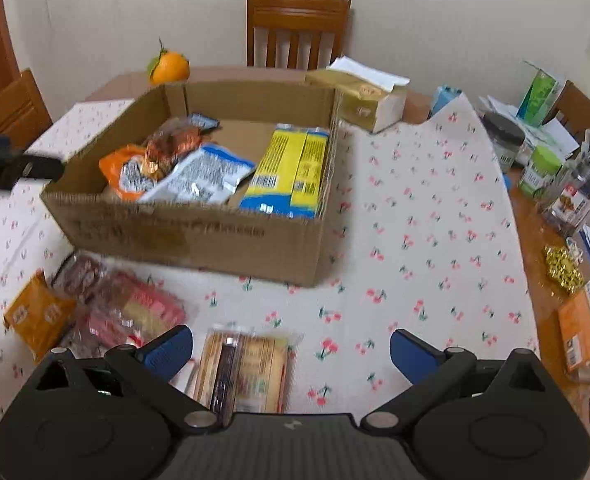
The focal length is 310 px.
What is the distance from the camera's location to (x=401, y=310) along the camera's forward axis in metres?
0.242

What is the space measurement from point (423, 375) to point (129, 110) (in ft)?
1.281

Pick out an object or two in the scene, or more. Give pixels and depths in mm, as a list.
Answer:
- orange [169, 67]: 457 mm

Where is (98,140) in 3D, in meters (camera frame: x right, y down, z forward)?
(-0.212, -0.111, 0.272)

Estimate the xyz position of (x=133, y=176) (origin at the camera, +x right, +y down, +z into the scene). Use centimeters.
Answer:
(-16.4, -6.7, 27.9)

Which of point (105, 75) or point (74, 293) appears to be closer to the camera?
point (74, 293)

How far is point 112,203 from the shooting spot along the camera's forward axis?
199mm

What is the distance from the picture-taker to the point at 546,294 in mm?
258

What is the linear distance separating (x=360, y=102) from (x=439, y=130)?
0.135m

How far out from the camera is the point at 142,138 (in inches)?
13.99

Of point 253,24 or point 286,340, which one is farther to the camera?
point 253,24

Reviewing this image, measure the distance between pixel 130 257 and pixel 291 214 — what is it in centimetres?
15.2

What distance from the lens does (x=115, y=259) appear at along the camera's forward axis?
0.844 ft

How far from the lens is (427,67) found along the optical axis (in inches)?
40.45

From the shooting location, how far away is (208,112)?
0.397m

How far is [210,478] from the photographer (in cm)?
3.7

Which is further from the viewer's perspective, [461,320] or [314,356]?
[461,320]

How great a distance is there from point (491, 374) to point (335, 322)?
0.163m
